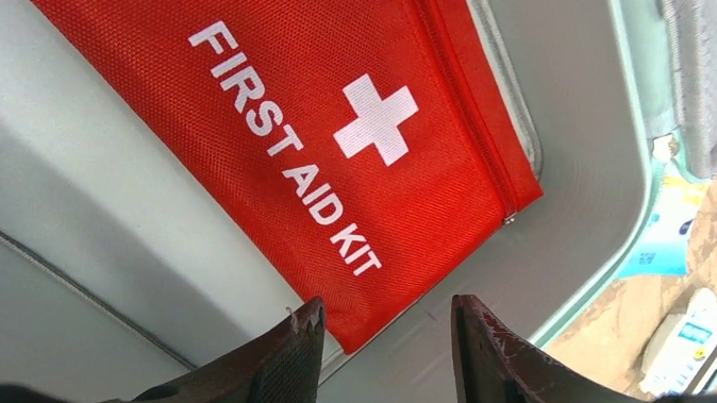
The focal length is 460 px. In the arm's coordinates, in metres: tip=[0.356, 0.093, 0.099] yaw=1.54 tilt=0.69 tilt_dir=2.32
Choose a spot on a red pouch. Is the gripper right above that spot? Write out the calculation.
Red pouch: at (302, 74)
Spot straight below the gripper: (334, 244)
Gap right in the picture ~ -0.007 m
Gap up in the picture ~ 0.069 m
Picture right, in the arm's axes = (cos(yaw), sin(yaw)) = (cos(1.54), sin(1.54)) = (0.031, 1.000)
Picture up, in the arm's axes = (-sin(yaw), cos(yaw)) = (-1.000, 0.031)
Move = gap right * picture right + gap up * picture up = -0.007 * (0.031, 1.000) + 0.069 * (-1.000, 0.031) = (-0.069, -0.005) m
Goal = tip + move = (0.356, 0.093) + (-0.069, -0.005) = (0.287, 0.088) m
Distance to move = sqrt((-0.069)**2 + (-0.005)**2) = 0.069 m
Lined up (within 0.02 m)? 0.069 >= 0.02, so no
